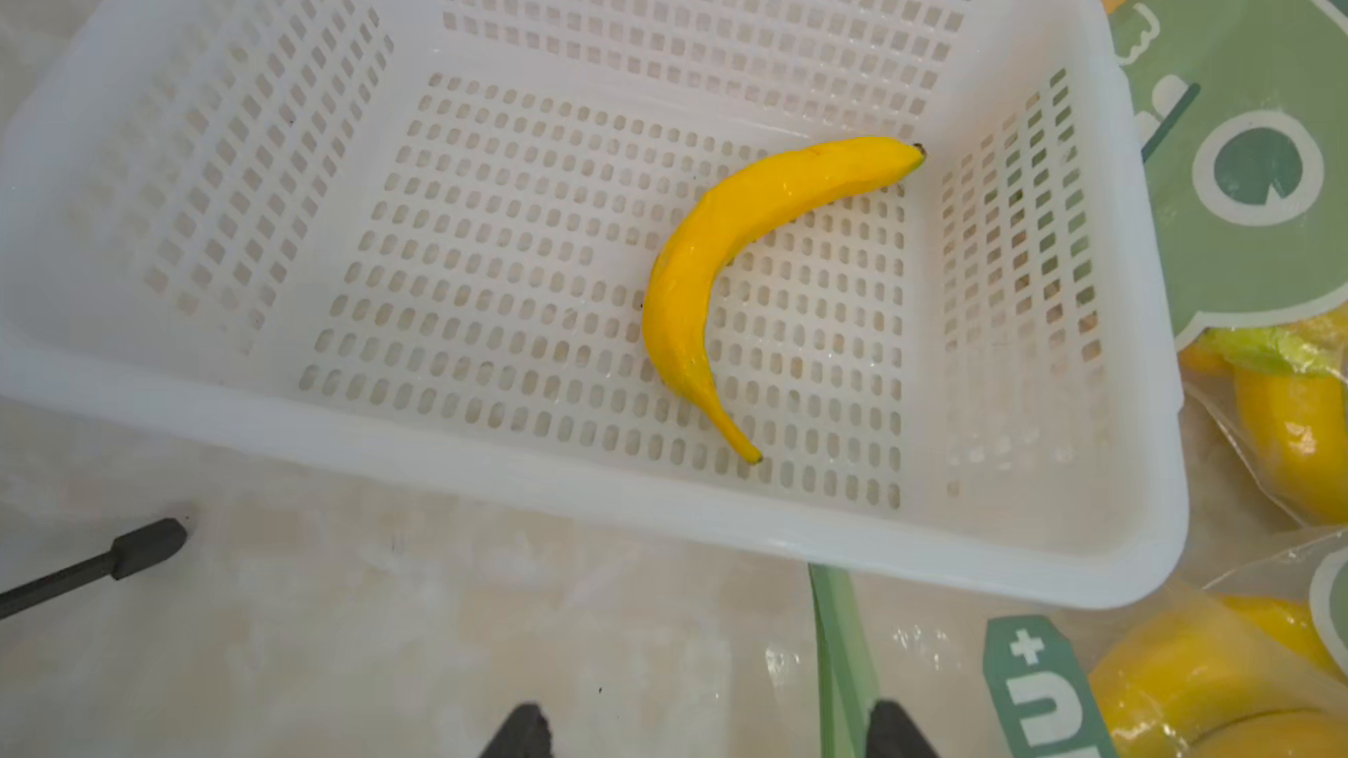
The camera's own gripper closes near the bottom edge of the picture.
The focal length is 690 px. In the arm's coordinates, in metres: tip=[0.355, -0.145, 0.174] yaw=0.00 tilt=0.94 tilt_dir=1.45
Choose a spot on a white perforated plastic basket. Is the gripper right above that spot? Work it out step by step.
White perforated plastic basket: pixel (480, 469)
Going straight down, the gripper lands at: (633, 730)
Error right in the picture ≈ -0.048 m
Error up in the picture ≈ 0.058 m
Picture right, in the arm's axes = (cos(yaw), sin(yaw)) = (cos(0.00), sin(0.00)) = (1.000, 0.000)
Picture up, in the arm's axes = (-sin(yaw), cos(yaw)) = (0.000, 1.000)
Move = error right · picture right + error up · picture up = -0.048 · (1.000, 0.000) + 0.058 · (0.000, 1.000) = (-0.048, 0.058) m
New position = tip + move = (0.355, -0.145) + (-0.048, 0.058) = (0.307, -0.087) m
Length of the move = √((-0.048)² + 0.058²) = 0.075 m
Lined up (within 0.02 m)? 0.075 ≥ 0.02, so no
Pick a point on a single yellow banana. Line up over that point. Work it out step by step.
Single yellow banana: pixel (692, 276)
Going straight down, the gripper lands at: (633, 730)
Error right in the picture ≈ 0.015 m
Error up in the picture ≈ 0.160 m
Picture right, in the arm's axes = (cos(yaw), sin(yaw)) = (cos(0.00), sin(0.00)) = (1.000, 0.000)
Picture up, in the arm's axes = (-sin(yaw), cos(yaw)) = (0.000, 1.000)
Move = error right · picture right + error up · picture up = 0.015 · (1.000, 0.000) + 0.160 · (0.000, 1.000) = (0.015, 0.160) m
New position = tip + move = (0.355, -0.145) + (0.015, 0.160) = (0.370, 0.015) m
Length of the move = √(0.015² + 0.160²) = 0.161 m
Lined up before the move (within 0.02 m)? 0.161 ≥ 0.02, so no
